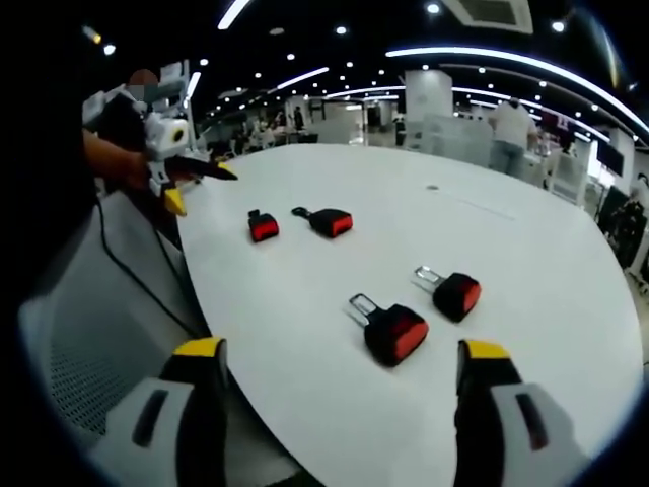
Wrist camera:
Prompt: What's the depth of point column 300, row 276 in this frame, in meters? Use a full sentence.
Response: The range from the camera to point column 300, row 276 is 0.283 m.

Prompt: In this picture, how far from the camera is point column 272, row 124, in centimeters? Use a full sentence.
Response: The z-distance from the camera to point column 272, row 124 is 529.9 cm.

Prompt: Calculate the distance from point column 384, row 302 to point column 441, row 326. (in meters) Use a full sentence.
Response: The vector from point column 384, row 302 to point column 441, row 326 has a length of 0.071 m.

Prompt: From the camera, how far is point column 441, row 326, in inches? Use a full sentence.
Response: The estimated depth of point column 441, row 326 from the camera is 7.7 in.

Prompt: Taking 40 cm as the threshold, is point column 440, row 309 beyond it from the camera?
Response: No

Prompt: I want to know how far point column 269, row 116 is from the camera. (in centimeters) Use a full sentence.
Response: From where the picture was taken, point column 269, row 116 is about 520.2 cm away.

